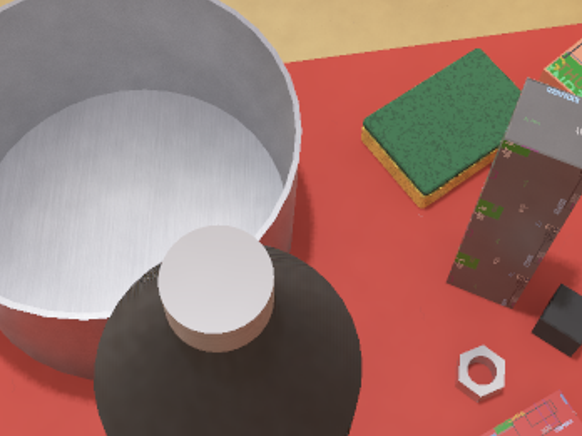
Q1. Estimate the real-world distance between the surface at x=213, y=313 and the sponge seen at x=444, y=127. Give it in cm. Just the number.
A1. 38.0

Q2. For the log: distance between the surface at x=2, y=129 and the surface at x=459, y=169? Give it in cm. Just the number.
A2. 27.9

Q3. Does the gap between the lens and the surface at x=522, y=283 exceed 30 cm? (Y/N)
A3. Y.

Q4. Find the distance between the surface at x=522, y=283 and the surface at x=186, y=30. Give it in cm. Just the number.
A4. 24.3

